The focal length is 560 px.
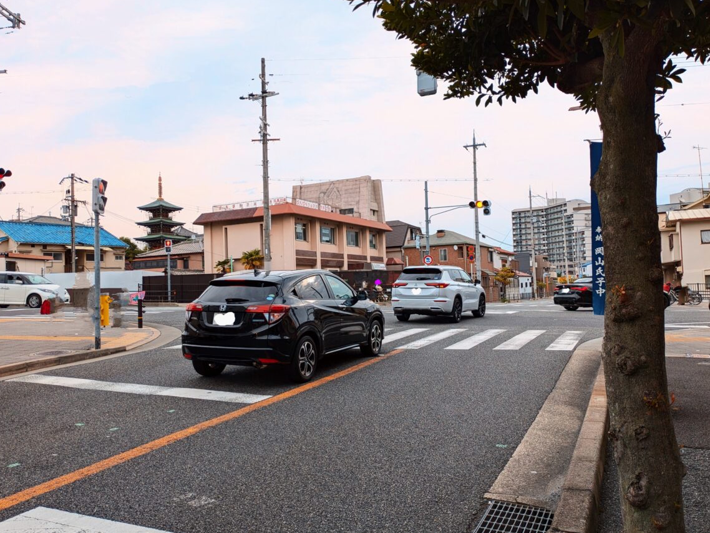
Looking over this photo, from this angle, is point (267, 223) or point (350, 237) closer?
point (267, 223)

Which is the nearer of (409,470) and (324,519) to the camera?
(324,519)

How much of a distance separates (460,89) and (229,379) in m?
5.46

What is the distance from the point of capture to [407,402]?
261 inches

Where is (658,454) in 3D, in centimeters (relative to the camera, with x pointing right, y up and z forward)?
(124, -77, 233)

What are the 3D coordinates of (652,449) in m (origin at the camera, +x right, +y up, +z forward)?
(1.22, -0.75, 2.33)

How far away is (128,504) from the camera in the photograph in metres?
3.71

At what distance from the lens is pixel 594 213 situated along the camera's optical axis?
5.62 metres

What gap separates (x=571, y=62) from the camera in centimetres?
362

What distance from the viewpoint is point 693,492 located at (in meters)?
3.85

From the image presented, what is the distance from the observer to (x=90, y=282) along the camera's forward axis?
126 feet

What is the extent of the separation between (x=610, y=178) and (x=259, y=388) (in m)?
5.97

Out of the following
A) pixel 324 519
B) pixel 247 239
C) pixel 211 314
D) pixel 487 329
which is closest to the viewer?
pixel 324 519

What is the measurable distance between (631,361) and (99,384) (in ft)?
24.4

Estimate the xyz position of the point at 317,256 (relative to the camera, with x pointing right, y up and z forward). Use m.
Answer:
(-3.04, 0.79, 45.32)

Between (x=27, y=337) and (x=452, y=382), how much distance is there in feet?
36.2

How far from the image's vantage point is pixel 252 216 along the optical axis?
43037mm

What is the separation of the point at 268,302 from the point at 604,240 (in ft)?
18.6

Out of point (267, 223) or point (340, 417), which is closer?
point (340, 417)

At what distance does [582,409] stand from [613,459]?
1.62 meters

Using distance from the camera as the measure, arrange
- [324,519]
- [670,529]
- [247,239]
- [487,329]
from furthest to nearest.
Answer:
[247,239] → [487,329] → [324,519] → [670,529]

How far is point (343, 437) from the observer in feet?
17.1

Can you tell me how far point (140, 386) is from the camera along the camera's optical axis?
776 cm
